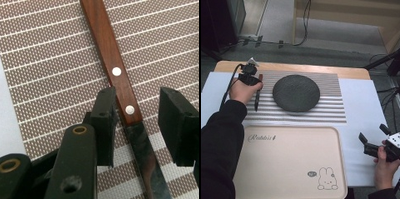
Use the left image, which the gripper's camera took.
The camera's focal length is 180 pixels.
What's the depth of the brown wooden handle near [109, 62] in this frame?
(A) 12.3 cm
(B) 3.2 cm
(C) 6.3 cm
(A)
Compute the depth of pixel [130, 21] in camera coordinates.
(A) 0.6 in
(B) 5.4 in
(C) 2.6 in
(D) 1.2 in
(B)
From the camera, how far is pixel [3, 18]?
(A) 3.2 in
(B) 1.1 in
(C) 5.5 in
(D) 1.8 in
(C)
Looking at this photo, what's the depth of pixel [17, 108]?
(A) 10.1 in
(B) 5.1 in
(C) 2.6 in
(B)
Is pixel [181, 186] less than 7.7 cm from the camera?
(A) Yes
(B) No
(B)
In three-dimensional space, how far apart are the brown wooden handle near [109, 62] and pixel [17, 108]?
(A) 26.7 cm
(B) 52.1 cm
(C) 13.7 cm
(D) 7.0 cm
(D)
